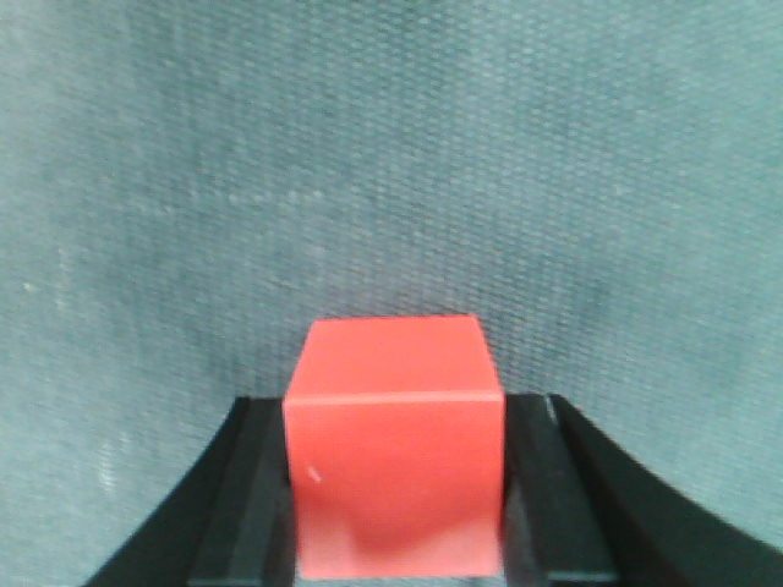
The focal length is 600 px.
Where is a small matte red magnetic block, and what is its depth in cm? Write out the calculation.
Position in the image: (395, 402)
Endpoints: (287, 448), (502, 445)
Size in the image = sqrt((502 - 287)^2 + (448 - 445)^2) = 215 px
True size ≈ 3.3 cm
Depth = focal length * true size / size in the image = 600 * 3.3 / 215 = 9.2 cm
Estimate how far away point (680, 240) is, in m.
0.11
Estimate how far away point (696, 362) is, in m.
0.12
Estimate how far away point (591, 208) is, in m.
0.11
